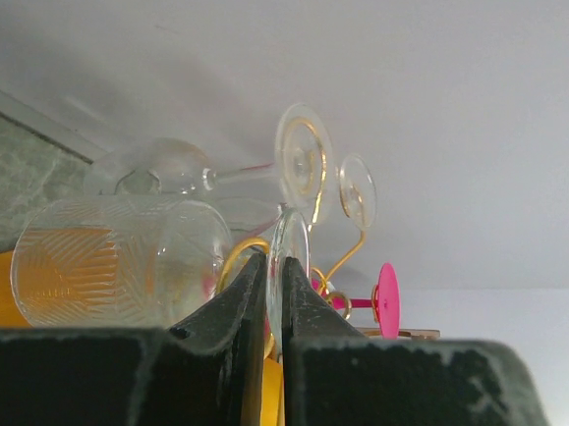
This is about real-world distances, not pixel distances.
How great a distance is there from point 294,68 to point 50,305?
270mm

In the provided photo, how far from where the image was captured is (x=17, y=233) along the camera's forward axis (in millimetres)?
402

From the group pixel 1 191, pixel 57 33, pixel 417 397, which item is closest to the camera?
pixel 417 397

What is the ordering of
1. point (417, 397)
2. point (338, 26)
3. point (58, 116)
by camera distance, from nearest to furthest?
point (417, 397), point (338, 26), point (58, 116)

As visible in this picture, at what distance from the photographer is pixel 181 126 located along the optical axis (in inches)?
17.43

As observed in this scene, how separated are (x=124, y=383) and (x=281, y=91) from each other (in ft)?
1.19

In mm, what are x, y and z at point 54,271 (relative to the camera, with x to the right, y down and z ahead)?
(-87, 22, 147)

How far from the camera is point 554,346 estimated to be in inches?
31.54

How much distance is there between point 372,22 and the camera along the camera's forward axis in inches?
11.14

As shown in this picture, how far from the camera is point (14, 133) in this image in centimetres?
41.0

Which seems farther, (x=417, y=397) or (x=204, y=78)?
(x=204, y=78)

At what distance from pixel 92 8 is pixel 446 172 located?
0.40 metres

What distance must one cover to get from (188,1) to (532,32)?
0.25 m

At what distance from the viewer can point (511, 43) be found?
0.28m

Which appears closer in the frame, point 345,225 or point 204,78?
point 204,78

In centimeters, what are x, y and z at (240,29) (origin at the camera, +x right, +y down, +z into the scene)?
(-3.5, -14.5, 30.6)

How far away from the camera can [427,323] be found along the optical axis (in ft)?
3.09

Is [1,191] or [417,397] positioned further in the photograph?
[1,191]

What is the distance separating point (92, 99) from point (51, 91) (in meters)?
0.04

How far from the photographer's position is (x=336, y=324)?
0.268ft

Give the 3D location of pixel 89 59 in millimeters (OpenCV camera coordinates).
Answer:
(-178, -141, 354)

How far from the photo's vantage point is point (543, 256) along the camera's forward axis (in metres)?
0.69

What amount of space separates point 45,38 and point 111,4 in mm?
85
